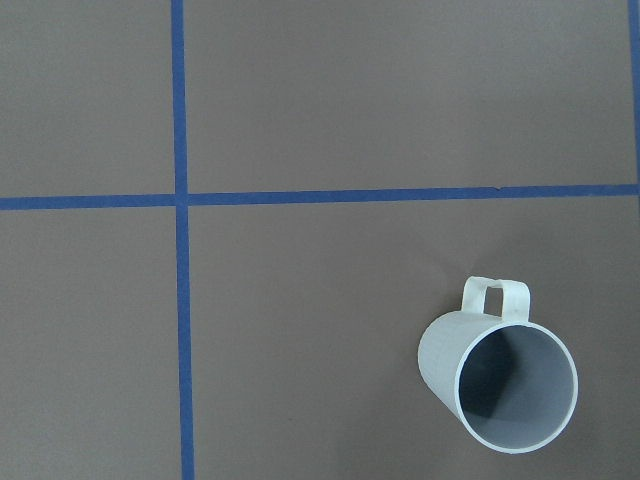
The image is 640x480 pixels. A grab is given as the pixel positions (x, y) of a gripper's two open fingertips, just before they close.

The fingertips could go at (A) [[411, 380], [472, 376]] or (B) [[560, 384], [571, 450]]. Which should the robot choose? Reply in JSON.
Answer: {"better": "A", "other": "finger_hits_object"}

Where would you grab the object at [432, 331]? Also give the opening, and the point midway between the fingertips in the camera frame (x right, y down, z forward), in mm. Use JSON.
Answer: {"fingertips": [[433, 398], [531, 316]], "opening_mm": 90, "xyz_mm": [113, 79, 323]}

